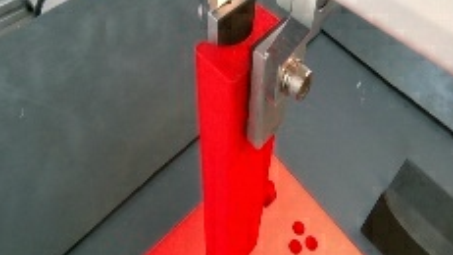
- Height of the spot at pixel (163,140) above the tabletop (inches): 1.3
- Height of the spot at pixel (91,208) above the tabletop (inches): 1.1
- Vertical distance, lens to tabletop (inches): 15.1
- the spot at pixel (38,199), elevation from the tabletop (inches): 3.0
